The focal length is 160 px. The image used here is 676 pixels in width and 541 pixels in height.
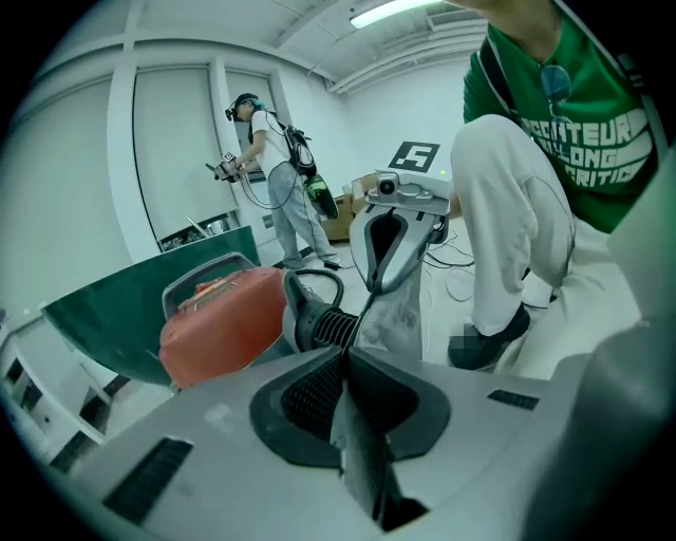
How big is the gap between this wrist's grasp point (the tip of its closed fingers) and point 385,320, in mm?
33

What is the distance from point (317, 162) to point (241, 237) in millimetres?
1580

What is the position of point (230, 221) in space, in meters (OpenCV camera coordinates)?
(-1.075, -0.461, 1.320)

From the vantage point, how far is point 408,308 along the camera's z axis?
145 millimetres

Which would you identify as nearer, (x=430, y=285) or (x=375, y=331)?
(x=375, y=331)

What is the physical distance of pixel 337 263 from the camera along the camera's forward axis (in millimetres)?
1256

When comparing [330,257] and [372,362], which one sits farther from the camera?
[330,257]

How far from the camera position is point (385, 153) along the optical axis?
216.7cm

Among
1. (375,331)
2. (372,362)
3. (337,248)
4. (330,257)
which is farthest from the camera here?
(337,248)

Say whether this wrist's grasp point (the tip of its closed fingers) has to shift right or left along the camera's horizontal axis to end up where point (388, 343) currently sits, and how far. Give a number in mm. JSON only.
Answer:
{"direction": "right", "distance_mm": 29}

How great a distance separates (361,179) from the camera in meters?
1.32

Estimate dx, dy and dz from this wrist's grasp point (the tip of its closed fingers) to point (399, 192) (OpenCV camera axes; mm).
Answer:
(60, -145, 64)

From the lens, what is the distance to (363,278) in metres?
0.15

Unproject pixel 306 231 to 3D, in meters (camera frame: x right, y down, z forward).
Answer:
(-0.253, -0.264, 1.098)

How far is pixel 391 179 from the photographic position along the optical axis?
168 millimetres

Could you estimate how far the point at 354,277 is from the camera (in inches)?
41.21

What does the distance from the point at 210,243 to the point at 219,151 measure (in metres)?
1.26

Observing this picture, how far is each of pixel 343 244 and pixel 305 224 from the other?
81.1 cm

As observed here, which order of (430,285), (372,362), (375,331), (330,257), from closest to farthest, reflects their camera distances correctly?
(372,362) < (375,331) < (430,285) < (330,257)

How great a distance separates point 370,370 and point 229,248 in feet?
2.80

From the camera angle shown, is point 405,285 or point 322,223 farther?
point 322,223

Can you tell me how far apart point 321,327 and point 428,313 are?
0.59 meters

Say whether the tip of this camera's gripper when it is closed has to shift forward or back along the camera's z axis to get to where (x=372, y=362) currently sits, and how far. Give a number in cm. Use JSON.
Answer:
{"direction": "back", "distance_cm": 2.7}

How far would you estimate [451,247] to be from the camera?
3.540 feet

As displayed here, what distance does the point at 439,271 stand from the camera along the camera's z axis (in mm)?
850

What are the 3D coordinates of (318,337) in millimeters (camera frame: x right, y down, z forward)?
(-23, 67, 147)

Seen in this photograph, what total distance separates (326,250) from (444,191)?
1.08 metres
